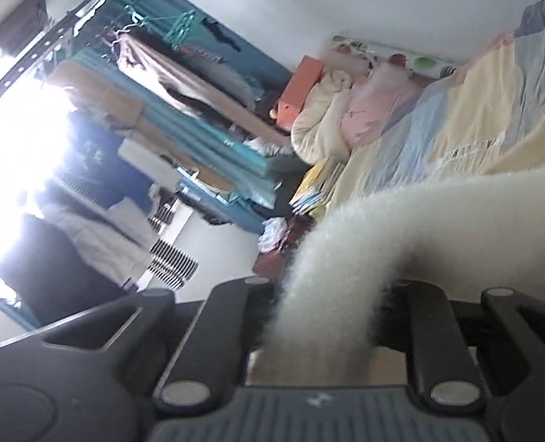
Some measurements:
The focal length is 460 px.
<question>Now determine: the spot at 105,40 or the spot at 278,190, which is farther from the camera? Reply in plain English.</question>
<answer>Of the spot at 105,40 and the spot at 278,190, the one farther from the camera is the spot at 278,190.</answer>
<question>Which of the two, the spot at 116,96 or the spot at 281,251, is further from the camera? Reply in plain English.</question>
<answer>When the spot at 116,96 and the spot at 281,251 are compared by camera distance, the farther is the spot at 281,251.</answer>
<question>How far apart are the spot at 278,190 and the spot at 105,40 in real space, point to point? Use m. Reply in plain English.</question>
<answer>The distance separating the spot at 278,190 and the spot at 105,40 is roughly 1.21 m.</answer>
